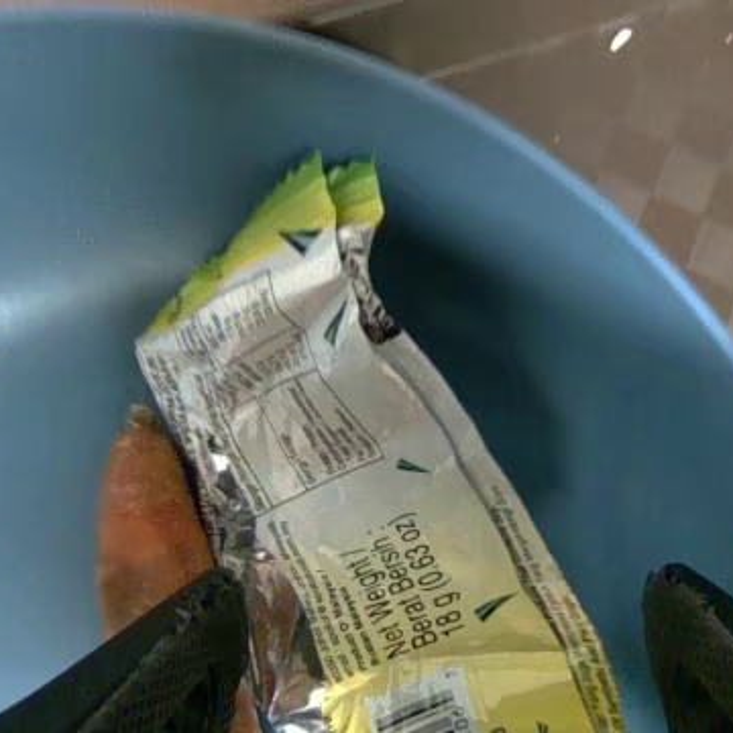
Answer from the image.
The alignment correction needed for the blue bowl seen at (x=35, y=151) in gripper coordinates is 6.1 cm left and 5.8 cm up.
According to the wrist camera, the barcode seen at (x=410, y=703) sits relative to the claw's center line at 1.4 cm down.
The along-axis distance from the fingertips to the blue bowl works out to 3.4 cm.
